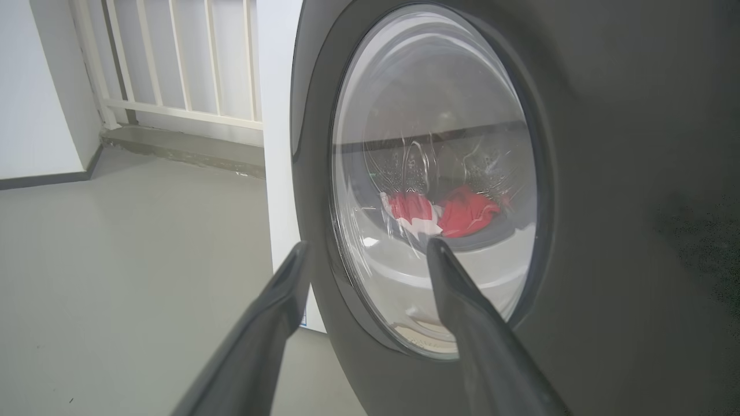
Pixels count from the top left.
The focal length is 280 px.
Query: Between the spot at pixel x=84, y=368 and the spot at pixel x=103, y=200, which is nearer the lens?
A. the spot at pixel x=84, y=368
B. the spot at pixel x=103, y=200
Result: A. the spot at pixel x=84, y=368
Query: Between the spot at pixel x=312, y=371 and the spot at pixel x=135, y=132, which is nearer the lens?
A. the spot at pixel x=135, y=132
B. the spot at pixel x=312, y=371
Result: B. the spot at pixel x=312, y=371
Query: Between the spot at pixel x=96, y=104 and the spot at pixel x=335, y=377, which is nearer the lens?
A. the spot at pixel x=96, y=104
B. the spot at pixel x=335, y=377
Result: B. the spot at pixel x=335, y=377
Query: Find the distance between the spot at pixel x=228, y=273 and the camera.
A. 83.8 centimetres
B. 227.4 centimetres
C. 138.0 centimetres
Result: A. 83.8 centimetres
